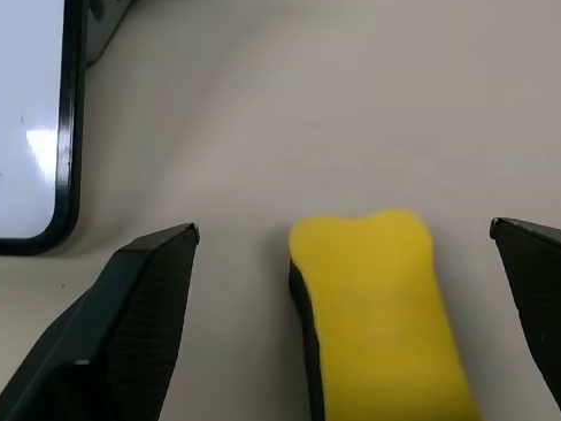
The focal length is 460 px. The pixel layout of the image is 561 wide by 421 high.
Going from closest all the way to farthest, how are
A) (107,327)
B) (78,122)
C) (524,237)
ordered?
(107,327), (524,237), (78,122)

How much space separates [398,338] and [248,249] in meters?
0.05

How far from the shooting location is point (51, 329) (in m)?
0.07

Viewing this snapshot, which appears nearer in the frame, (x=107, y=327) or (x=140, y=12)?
(x=107, y=327)

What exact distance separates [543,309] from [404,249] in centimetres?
4.0

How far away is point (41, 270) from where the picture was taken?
0.13m

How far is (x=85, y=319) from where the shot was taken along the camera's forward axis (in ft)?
0.21

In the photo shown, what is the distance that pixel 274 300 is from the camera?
0.12 meters

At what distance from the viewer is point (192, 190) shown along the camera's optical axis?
145 mm

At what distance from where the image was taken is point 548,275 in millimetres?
80

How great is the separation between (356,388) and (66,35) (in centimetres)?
12.4

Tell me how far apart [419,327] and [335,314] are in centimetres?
2.0

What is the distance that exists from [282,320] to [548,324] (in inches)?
2.50

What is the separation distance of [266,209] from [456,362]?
0.224 ft

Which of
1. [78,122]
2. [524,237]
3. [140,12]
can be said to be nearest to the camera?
[524,237]

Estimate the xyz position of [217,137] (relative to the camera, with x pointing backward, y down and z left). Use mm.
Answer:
(-158, -26, 22)

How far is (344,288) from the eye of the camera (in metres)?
0.11

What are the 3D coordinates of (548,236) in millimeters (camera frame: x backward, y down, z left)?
(-82, 5, -50)

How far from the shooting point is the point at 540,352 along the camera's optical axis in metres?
0.08

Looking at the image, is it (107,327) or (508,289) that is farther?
(508,289)

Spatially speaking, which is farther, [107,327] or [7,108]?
[7,108]

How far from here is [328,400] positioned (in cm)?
9.7

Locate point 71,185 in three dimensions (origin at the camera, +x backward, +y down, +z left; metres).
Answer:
(-0.129, -0.007, 0.059)
